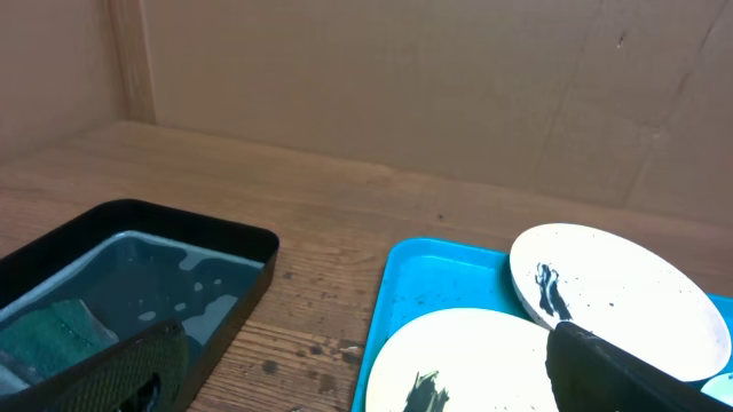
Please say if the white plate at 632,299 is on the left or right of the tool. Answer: Right
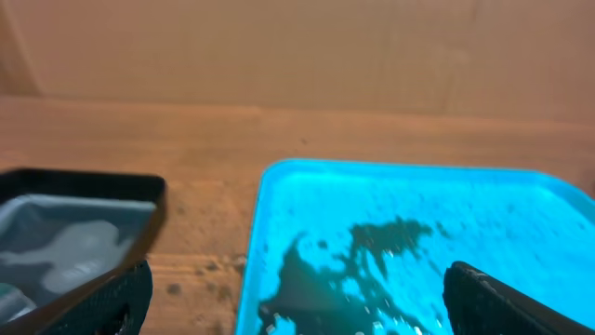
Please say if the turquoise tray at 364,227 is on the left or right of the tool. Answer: Right
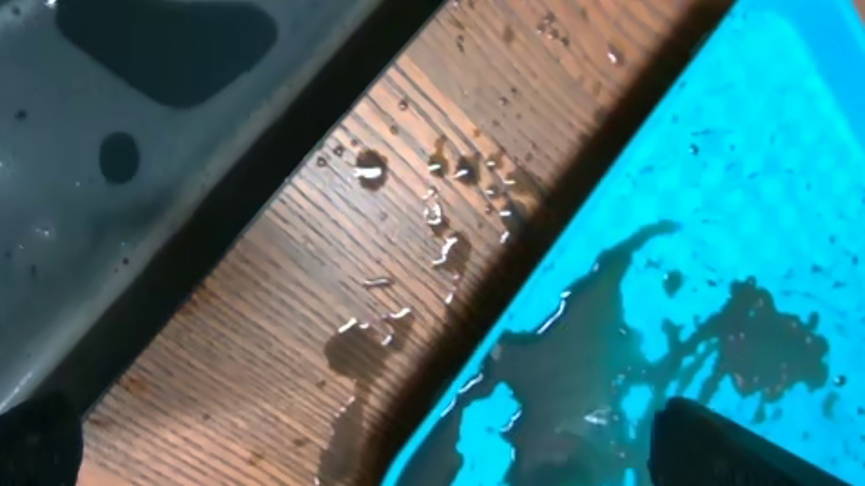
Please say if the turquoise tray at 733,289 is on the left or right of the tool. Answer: Right
